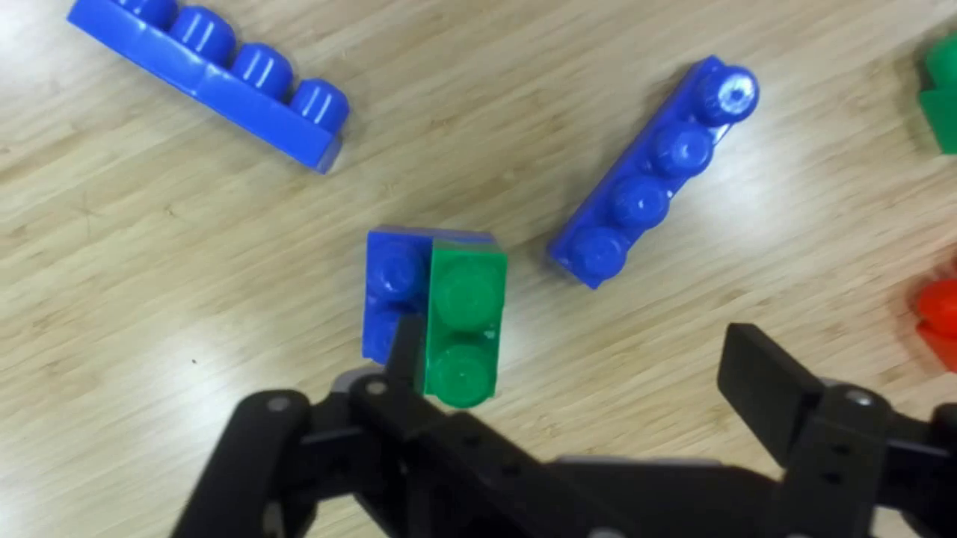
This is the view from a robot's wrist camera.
**Question:** Please work out how wide the chunky blue brick seen at x=712, y=101 is. (Unit: cm)
**Answer:** 3.3 centimeters

**Question:** The green block seen at x=469, y=264 to the chunky blue brick seen at x=712, y=101, how far, in cm?
**Answer:** 14.3 centimeters

**Question:** If I'm looking through this camera, how far away is the chunky blue brick seen at x=712, y=101, in cm?
**Answer:** 25.3 centimeters

**Question:** What's the depth to the green block seen at x=469, y=264, in cm?
**Answer:** 20.6 centimeters

